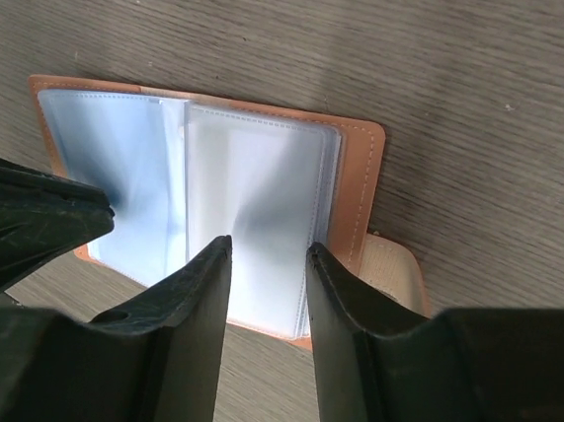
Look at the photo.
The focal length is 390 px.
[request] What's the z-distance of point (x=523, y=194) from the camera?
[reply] About 12.0 centimetres.
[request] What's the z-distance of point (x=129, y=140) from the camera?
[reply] About 16.8 centimetres.
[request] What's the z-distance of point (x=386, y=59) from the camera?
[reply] About 12.2 centimetres.
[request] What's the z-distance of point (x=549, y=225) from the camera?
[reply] About 12.0 centimetres.
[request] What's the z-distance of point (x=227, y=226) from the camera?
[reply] About 16.4 centimetres.
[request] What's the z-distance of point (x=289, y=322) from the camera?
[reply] About 17.2 centimetres.
